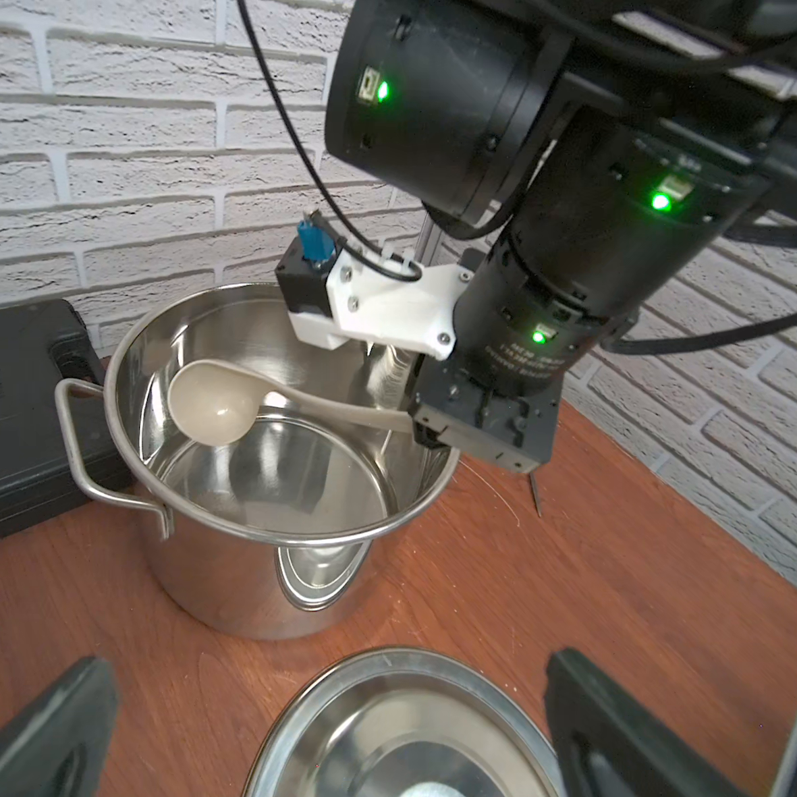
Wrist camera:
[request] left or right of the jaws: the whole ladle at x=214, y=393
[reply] left
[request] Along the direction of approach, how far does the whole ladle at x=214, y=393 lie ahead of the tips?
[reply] ~26.6 cm
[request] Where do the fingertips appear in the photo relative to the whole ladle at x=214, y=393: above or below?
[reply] below
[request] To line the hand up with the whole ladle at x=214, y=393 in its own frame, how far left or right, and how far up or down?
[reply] 9.4 cm to the left, 6.4 cm down
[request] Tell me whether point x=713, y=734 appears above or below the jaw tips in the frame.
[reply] below
